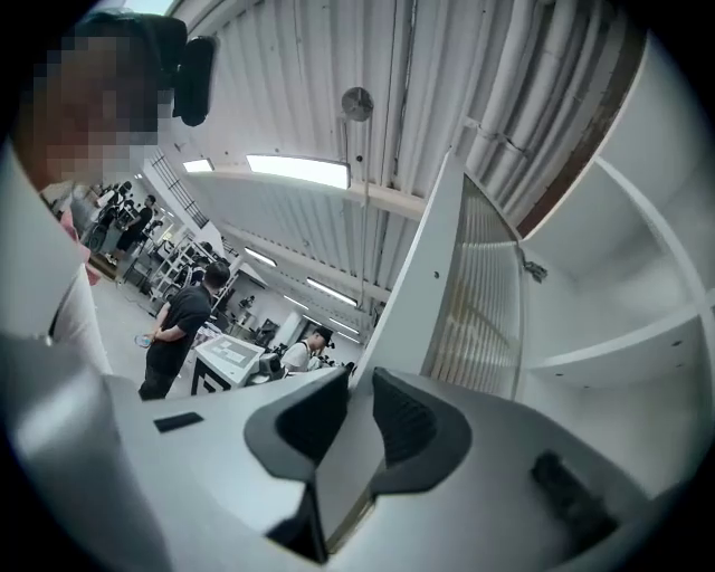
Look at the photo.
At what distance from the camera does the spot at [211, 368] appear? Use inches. Roughly 5 in.
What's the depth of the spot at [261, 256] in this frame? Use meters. I'd say 3.95 m.
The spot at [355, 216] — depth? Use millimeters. That's 2035 mm.
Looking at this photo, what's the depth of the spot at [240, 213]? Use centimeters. I'd say 333 cm.
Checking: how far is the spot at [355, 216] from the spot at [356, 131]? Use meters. ~1.00 m
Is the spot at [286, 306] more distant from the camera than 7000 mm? no
